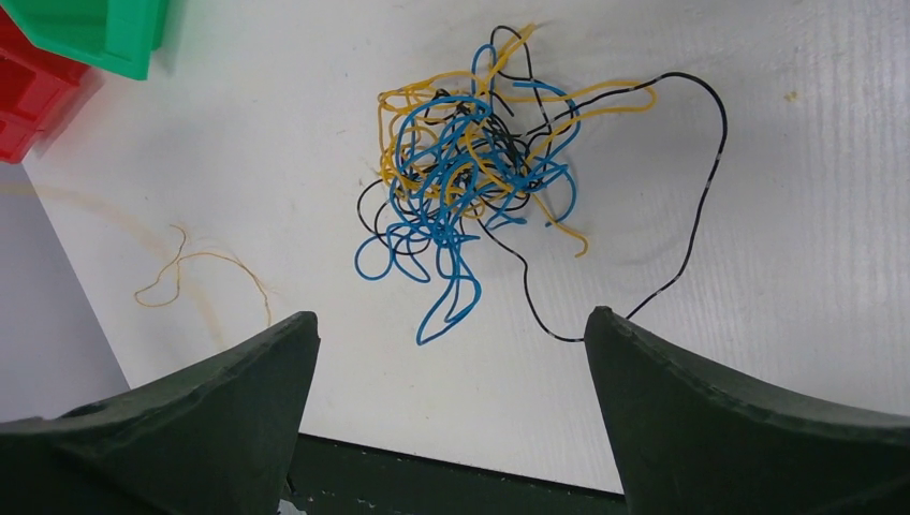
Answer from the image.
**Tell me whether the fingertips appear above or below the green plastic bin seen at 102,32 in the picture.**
below

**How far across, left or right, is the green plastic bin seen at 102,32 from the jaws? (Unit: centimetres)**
27.7 centimetres left

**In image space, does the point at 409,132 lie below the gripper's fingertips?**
no

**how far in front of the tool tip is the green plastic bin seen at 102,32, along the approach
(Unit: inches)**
~11.3 inches

